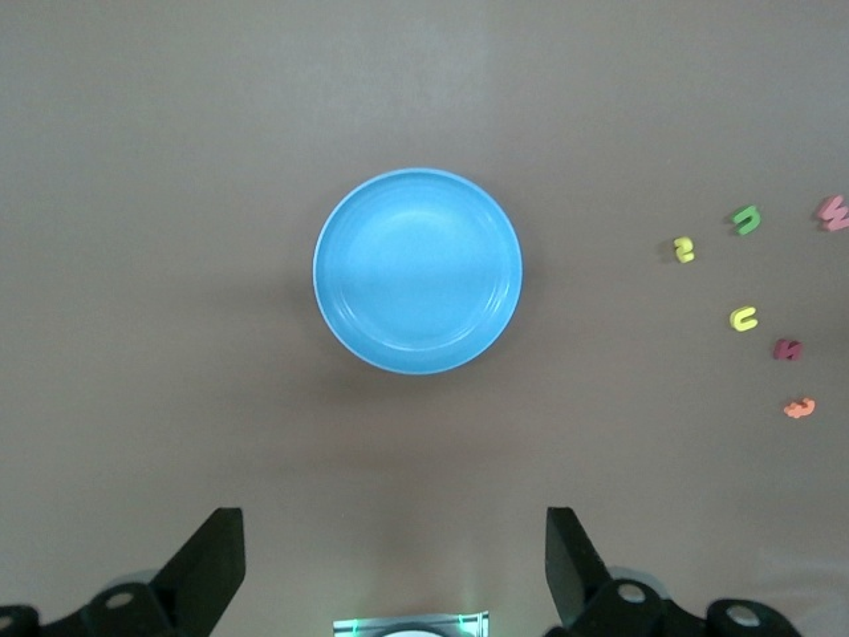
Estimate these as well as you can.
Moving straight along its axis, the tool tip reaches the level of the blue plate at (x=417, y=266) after 34.6 cm.
